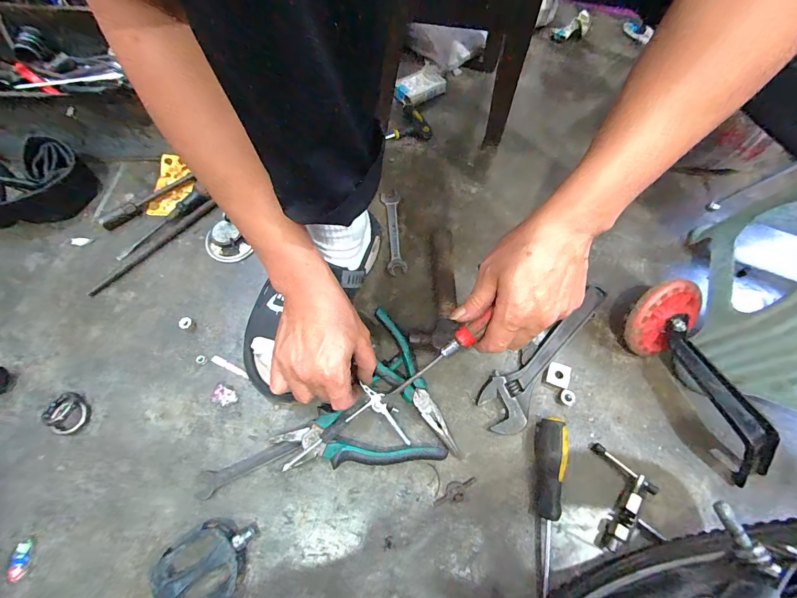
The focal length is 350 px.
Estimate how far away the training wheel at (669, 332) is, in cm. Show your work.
Opposite edges: (645, 290), (747, 479)
Real size ≈ 25.2 cm
Size in the image = sqrt((747 - 645)^2 + (479 - 290)^2) = 215 px
Depth = focal length * real size / size in the image = 350 * 25.2 / 215 = 41.0 cm
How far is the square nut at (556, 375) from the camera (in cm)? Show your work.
Opposite edges: (546, 371), (570, 379)
Real size ≈ 3.2 cm
Size in the image = sqrt((570 - 546)^2 + (379 - 371)^2) = 25 px
Depth = focal length * real size / size in the image = 350 * 3.2 / 25 = 44.8 cm
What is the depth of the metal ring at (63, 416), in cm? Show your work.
Opposite edges: (85, 397), (52, 431)
Real size ≈ 5.3 cm
Size in the image = sqrt((85 - 52)^2 + (431 - 397)^2) = 47 px
Depth = focal length * real size / size in the image = 350 * 5.3 / 47 = 39.5 cm
